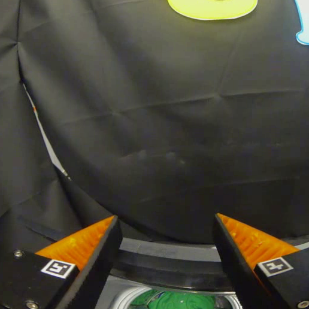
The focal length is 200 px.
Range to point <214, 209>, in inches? Roughly 30.3in.
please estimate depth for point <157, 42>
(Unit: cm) Roughly 48.4cm.
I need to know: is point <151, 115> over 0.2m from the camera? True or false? True.
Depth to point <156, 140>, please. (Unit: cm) Roughly 64.6cm.
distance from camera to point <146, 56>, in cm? Roughly 50.8cm.
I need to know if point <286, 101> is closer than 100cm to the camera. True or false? True.
